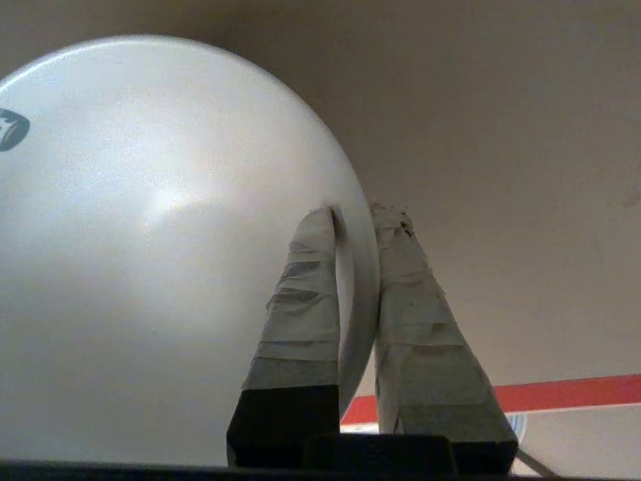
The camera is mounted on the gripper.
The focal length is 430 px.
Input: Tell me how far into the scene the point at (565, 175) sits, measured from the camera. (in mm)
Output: Roughly 168 mm
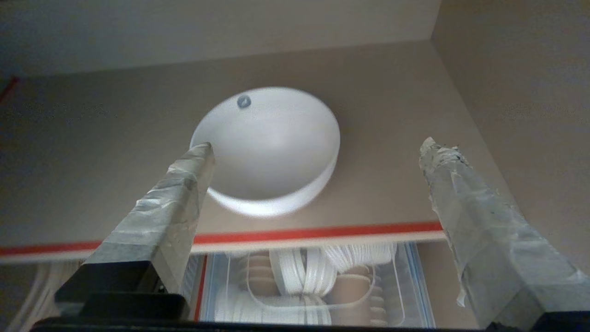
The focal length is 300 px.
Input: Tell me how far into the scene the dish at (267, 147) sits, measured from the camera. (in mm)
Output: Roughly 297 mm
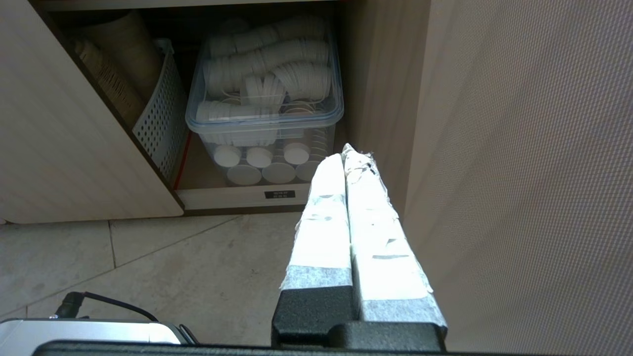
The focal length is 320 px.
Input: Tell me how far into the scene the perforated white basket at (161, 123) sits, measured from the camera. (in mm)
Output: Roughly 721 mm
